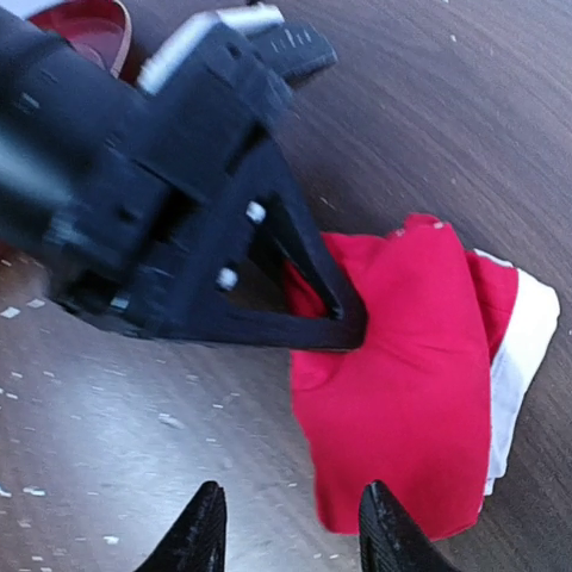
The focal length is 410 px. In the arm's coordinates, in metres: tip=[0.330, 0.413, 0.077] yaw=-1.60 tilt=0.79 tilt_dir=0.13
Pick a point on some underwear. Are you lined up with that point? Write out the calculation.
Underwear: at (417, 381)
Where the gripper would land if it went straight down: (312, 480)
Gap right in the picture ~ 0.037 m
Gap up in the picture ~ 0.032 m
Picture right, in the arm's axes = (cos(yaw), sin(yaw)) = (cos(-1.60), sin(-1.60)) = (-0.029, -1.000)
Picture up, in the arm's axes = (-sin(yaw), cos(yaw)) = (1.000, -0.029)
Move = gap right * picture right + gap up * picture up = 0.037 * (-0.029, -1.000) + 0.032 * (1.000, -0.029) = (0.031, -0.038) m
New position = tip + move = (0.330, 0.413) + (0.031, -0.038) = (0.361, 0.375) m
Length of the move = sqrt(0.031**2 + (-0.038)**2) = 0.049 m
Lined up (within 0.02 m)? 0.049 >= 0.02, so no
